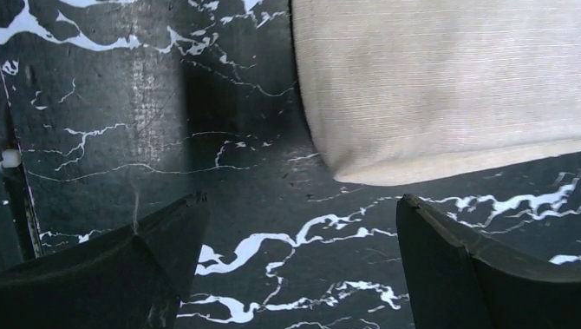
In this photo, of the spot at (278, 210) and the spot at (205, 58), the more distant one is the spot at (278, 210).
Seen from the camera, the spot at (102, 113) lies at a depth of 7.3 in.
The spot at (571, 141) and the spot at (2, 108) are 12.5 in apart.
